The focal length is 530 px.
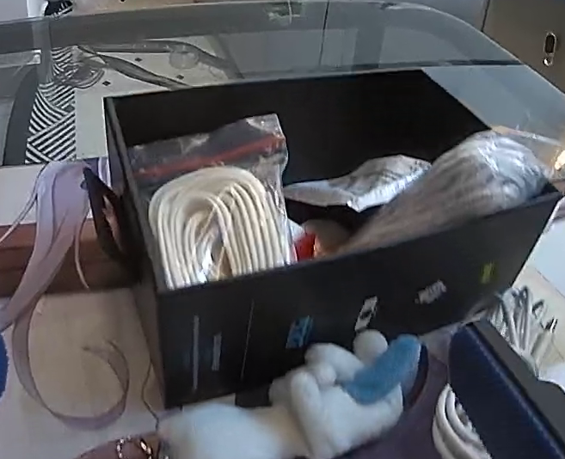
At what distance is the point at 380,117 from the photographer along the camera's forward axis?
0.289 m

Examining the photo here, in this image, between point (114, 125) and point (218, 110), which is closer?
point (114, 125)

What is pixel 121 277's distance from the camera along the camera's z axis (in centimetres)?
24.2

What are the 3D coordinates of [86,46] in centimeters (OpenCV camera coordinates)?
(-18.4, -17.1, 45.3)

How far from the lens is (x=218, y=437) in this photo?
0.169m

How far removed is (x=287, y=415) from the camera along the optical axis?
17.9 centimetres

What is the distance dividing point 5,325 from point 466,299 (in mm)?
208

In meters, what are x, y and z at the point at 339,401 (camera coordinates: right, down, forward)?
(0.021, 0.063, 0.185)

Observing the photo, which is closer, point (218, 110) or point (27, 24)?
point (218, 110)

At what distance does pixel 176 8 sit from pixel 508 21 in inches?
27.51

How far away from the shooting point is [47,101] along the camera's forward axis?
0.354 metres

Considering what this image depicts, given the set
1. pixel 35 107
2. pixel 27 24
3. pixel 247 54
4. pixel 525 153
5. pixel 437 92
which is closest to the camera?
pixel 525 153

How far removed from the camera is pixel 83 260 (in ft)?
0.806

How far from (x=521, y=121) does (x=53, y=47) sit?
42.8cm

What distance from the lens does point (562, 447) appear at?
70 millimetres

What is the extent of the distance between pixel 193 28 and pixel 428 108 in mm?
330

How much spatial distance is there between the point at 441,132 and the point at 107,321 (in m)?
0.195

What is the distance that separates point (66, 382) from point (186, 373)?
0.189 feet

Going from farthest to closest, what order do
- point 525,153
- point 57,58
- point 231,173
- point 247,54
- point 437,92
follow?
point 247,54 → point 57,58 → point 437,92 → point 231,173 → point 525,153

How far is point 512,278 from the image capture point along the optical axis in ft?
0.796

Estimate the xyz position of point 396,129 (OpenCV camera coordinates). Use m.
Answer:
(0.067, -0.057, 0.299)

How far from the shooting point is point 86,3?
153.8cm

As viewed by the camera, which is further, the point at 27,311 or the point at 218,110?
the point at 218,110
